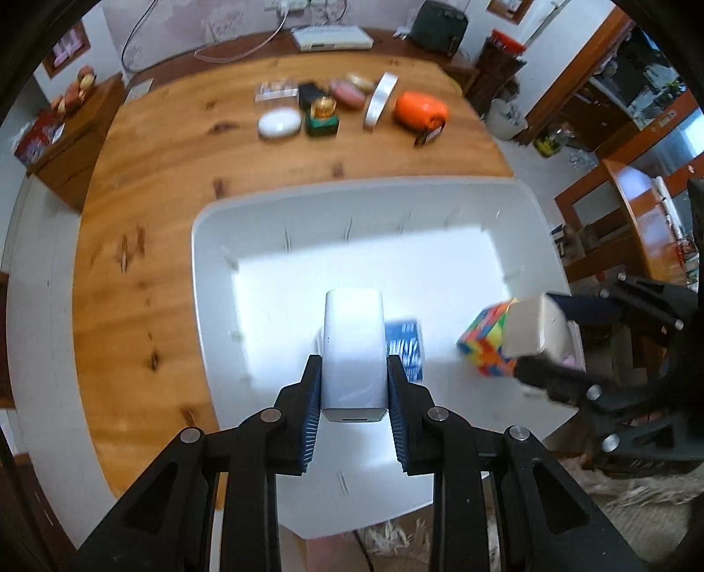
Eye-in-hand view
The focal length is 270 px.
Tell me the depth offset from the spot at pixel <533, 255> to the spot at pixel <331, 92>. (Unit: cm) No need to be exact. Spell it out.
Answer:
seven centimetres
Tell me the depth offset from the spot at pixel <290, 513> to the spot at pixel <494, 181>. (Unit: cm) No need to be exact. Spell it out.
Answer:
six centimetres
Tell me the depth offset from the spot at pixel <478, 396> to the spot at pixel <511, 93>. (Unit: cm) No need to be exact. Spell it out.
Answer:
eighty-five centimetres
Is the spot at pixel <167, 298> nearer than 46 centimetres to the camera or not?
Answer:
yep
